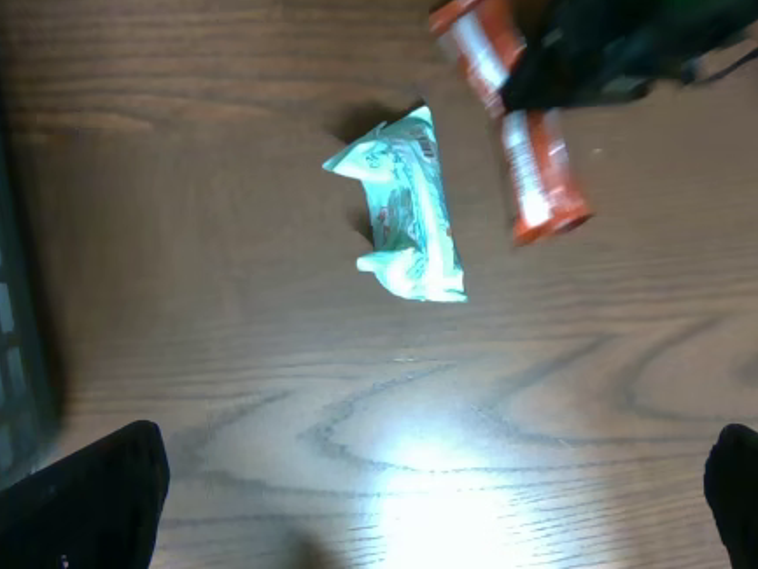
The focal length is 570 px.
How far must you still advance to be level with the packet at (x=391, y=160)? In meters, please. about 0.283 metres
Exercise: find the lateral displacement from the fingertips to the packet at (x=391, y=160). In meters, please. left 0.027 metres
